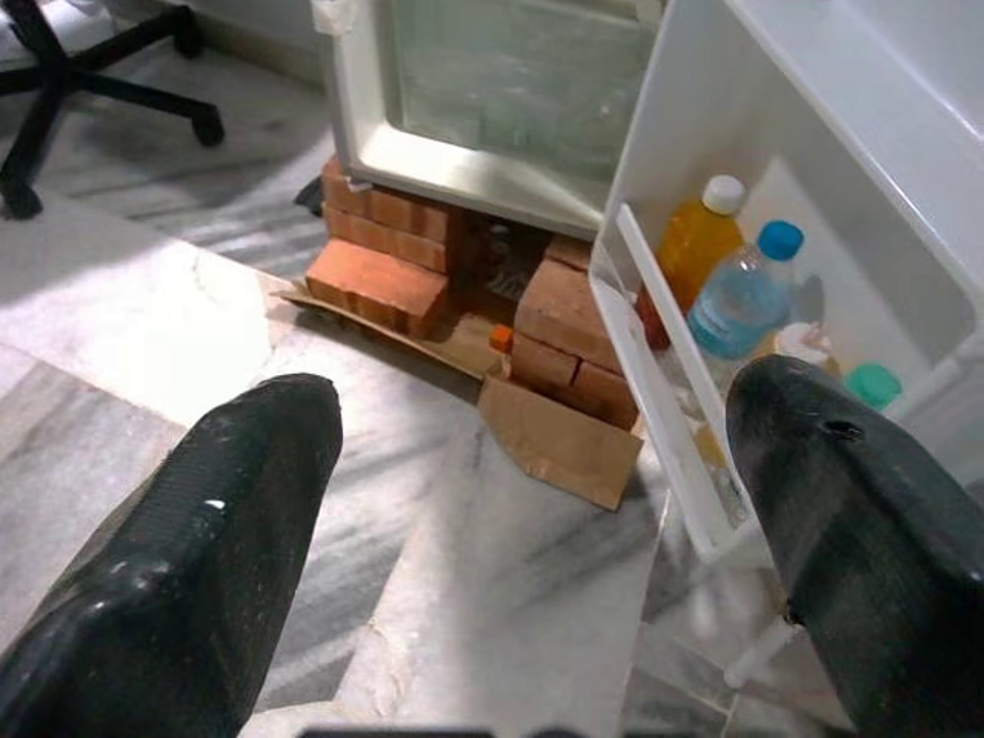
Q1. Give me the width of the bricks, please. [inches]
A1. 4.0 inches

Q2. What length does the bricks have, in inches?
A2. 8.1 inches

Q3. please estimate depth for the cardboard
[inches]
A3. 32.9 inches

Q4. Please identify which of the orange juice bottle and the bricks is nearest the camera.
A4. The orange juice bottle

